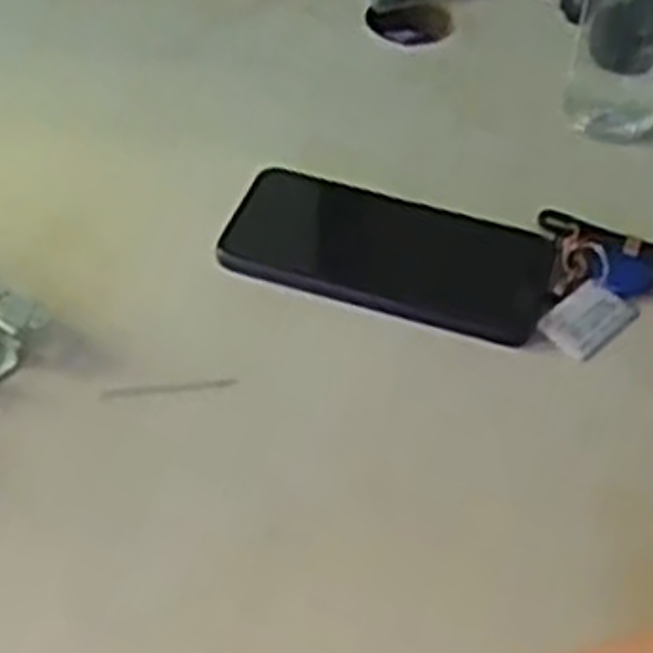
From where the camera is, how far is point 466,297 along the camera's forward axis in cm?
70.3

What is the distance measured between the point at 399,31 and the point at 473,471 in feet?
1.232

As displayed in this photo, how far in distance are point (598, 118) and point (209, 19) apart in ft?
0.942

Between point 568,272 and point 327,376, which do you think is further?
point 568,272

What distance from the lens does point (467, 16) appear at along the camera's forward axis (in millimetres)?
814

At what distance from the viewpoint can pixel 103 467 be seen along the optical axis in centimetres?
53.4

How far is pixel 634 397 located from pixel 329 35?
34.2 cm

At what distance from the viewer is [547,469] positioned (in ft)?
1.775

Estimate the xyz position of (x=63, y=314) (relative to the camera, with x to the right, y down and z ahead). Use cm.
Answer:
(-12.9, -0.6, 59.8)

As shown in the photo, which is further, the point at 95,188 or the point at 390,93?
the point at 390,93

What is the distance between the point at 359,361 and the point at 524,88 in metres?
0.269

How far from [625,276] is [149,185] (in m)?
0.261

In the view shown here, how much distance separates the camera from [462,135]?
769mm

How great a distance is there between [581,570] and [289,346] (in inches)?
6.90

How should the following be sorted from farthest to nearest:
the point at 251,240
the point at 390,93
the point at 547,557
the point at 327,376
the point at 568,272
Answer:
the point at 390,93, the point at 251,240, the point at 568,272, the point at 327,376, the point at 547,557

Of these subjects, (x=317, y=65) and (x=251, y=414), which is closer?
(x=251, y=414)

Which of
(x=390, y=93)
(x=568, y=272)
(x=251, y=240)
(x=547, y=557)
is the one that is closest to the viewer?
(x=547, y=557)

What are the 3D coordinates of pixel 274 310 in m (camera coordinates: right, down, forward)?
(-0.026, -0.008, 0.606)

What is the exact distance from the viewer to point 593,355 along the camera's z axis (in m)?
0.592

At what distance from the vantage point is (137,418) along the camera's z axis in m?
0.554

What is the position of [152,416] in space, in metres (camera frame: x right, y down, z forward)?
(-0.080, 0.041, 0.556)

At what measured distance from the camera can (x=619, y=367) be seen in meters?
0.593

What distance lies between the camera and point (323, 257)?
700 mm
